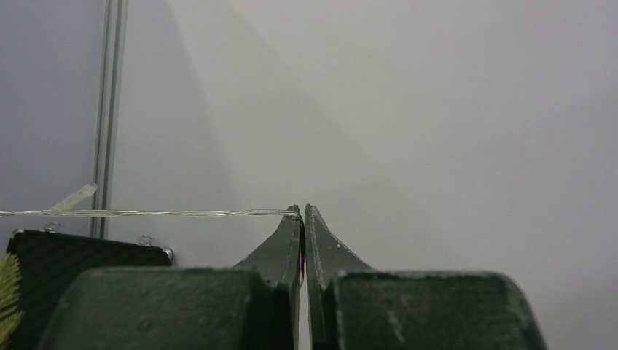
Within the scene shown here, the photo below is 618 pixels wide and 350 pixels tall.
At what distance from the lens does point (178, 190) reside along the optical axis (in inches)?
25.93

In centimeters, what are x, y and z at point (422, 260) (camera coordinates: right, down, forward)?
(15.2, 11.2, 41.6)

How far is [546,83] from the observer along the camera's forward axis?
0.336 meters

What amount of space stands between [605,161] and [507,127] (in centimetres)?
9.3

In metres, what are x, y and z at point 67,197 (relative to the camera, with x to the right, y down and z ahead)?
(-0.544, 0.049, 0.706)

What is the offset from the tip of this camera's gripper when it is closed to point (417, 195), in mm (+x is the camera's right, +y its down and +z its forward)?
(145, 8, 264)

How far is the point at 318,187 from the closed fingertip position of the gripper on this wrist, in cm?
34.1

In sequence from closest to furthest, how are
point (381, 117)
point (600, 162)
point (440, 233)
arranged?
point (600, 162) < point (440, 233) < point (381, 117)

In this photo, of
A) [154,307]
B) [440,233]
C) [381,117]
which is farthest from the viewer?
[381,117]

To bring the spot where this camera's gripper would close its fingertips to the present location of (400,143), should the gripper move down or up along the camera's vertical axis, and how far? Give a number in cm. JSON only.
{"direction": "up", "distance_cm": 6.1}

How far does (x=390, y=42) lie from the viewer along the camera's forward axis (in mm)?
417

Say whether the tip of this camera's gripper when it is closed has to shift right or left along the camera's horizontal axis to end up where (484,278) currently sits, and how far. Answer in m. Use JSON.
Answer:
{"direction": "right", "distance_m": 0.020}

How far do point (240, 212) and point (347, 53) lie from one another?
0.317 m

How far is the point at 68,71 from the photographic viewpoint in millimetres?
642

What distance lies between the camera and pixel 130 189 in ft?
2.435

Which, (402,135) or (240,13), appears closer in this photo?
(402,135)

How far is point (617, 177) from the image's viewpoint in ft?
1.032

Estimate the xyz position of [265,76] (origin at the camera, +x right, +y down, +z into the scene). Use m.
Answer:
(-0.070, -0.167, 0.527)

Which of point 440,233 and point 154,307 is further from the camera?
point 440,233

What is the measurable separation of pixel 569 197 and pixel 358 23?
0.332 meters

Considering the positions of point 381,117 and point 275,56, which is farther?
point 275,56

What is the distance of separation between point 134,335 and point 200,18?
2.211 ft

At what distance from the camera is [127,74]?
71.7 centimetres

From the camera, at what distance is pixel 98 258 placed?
636 millimetres

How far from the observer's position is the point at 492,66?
360mm

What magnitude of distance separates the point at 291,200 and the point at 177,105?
0.327 metres

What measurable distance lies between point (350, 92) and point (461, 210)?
8.50 inches
